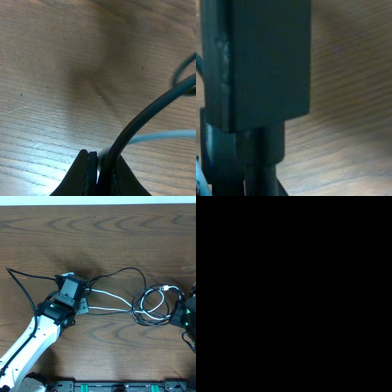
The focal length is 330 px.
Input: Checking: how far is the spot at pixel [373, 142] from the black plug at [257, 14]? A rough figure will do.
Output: About 204 mm.
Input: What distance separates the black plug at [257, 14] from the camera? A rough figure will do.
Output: The depth is 62 mm.
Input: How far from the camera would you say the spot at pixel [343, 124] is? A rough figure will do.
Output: Around 255 mm.
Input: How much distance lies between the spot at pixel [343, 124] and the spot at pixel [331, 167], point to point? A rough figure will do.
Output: Best guess: 33 mm.
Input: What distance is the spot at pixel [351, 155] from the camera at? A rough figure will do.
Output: It's 250 mm away.
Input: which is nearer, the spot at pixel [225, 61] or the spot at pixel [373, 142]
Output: Closer: the spot at pixel [225, 61]
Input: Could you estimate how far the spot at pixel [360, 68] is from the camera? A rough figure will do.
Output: It's roughly 262 mm from the lens.
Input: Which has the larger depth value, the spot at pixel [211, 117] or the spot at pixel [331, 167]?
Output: The spot at pixel [331, 167] is the farther one.
